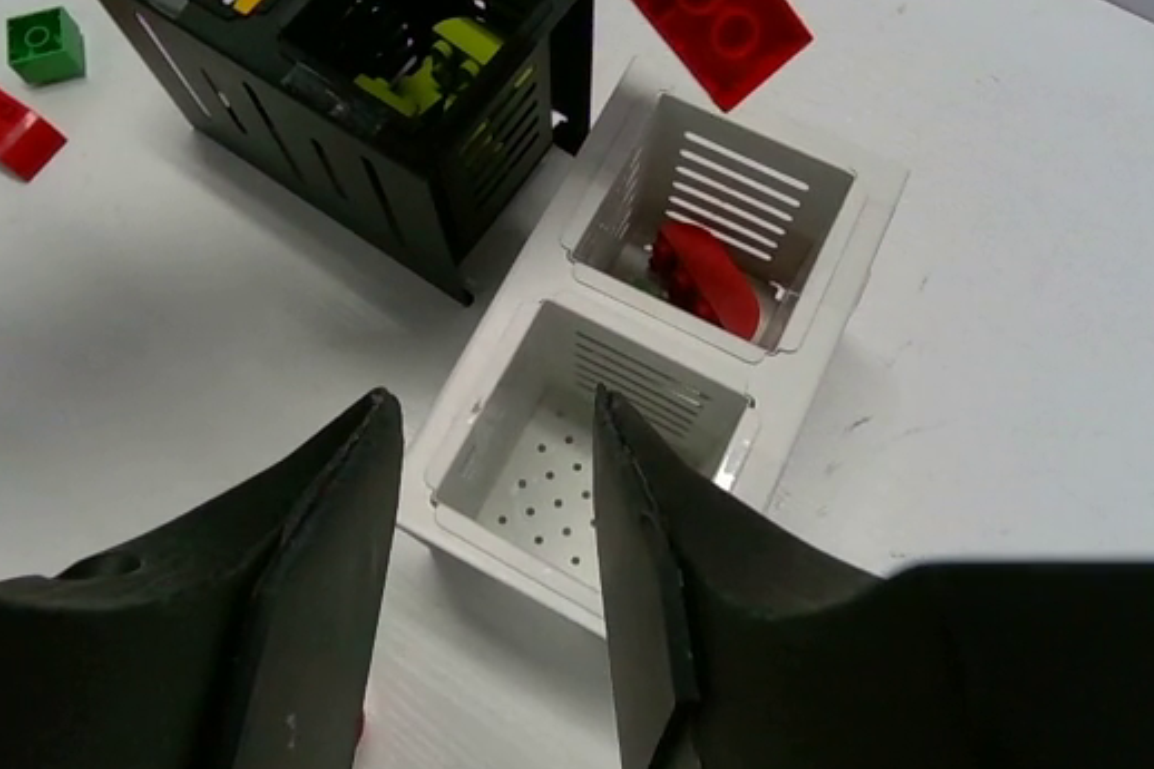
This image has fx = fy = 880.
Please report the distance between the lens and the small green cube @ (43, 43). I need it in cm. 47.2 centimeters from the camera.
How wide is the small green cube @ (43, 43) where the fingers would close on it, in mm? 40 millimeters, roughly.
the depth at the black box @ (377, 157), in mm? It's about 322 millimeters away.
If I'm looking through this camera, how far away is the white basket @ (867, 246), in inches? I'd estimate 11.5 inches.
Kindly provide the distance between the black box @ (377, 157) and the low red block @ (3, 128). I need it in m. Looks like 0.264 meters.
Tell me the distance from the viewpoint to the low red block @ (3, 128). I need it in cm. 45.7 centimeters or so.
